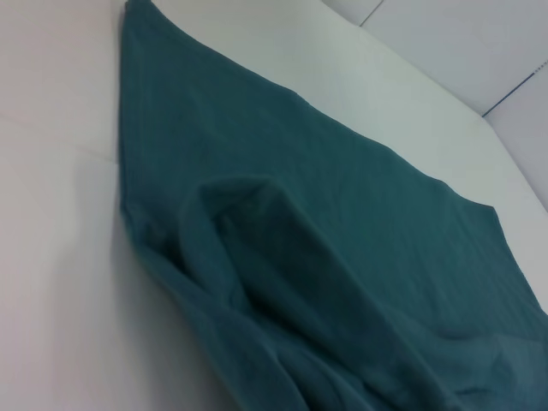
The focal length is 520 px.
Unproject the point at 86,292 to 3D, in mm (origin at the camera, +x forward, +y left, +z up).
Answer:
(240, 83, -38)

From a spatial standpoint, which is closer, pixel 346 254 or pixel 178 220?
pixel 178 220

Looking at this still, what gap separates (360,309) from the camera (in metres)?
0.30

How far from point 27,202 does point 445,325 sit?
32.7 centimetres

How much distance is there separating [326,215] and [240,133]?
9.5cm

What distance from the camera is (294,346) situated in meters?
0.28

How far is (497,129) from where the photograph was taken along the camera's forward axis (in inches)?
40.90

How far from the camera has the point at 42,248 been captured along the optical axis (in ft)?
0.79

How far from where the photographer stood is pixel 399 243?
1.523ft

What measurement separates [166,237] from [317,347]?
0.340ft

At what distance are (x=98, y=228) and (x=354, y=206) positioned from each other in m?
0.25

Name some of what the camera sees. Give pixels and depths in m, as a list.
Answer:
- shirt (324, 258): 0.306 m

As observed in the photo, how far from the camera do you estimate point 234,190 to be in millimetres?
303

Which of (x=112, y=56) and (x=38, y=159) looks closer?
(x=38, y=159)

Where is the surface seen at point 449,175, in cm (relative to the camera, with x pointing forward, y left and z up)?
(68.9, -23.9, 4.4)

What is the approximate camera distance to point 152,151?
328 mm

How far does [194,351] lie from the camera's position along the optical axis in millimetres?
257

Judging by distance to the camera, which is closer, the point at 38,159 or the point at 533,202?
the point at 38,159
